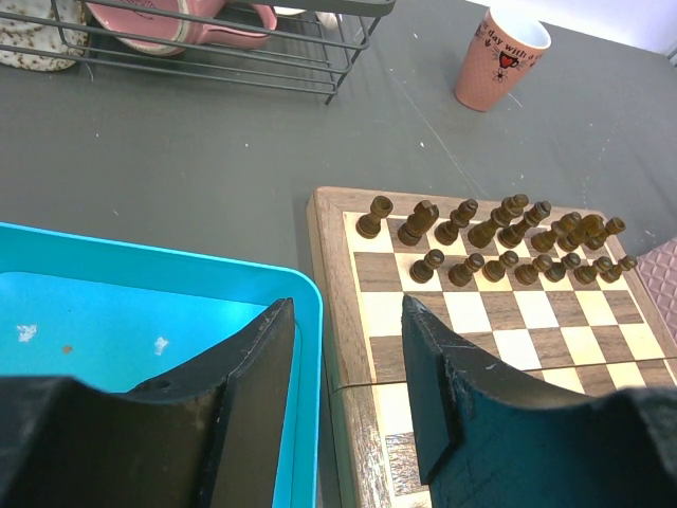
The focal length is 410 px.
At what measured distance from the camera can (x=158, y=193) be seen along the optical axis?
0.284 meters

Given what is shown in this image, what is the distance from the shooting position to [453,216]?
0.290 m

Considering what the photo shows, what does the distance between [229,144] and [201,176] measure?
0.130 feet

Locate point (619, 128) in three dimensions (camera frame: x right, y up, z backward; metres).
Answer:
(0.366, 0.168, -0.543)

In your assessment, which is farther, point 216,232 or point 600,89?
point 600,89

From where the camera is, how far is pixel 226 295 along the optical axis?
25.4 cm

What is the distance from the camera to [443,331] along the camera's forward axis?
0.108 meters

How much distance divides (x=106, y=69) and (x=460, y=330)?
33.4 centimetres

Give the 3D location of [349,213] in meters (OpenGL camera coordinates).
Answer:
(0.004, 0.030, -0.296)

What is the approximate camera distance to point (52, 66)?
29.9 cm

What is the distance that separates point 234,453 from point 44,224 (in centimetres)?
24.6

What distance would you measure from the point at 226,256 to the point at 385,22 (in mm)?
372

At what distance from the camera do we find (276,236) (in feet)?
0.973

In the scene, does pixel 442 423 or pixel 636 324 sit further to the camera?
pixel 636 324

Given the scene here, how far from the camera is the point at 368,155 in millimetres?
368

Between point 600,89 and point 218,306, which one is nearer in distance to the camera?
point 218,306

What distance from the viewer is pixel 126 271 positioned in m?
0.225

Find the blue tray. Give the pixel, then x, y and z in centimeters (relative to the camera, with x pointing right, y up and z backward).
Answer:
(127, 318), at (-12.5, -3.6, -23.6)
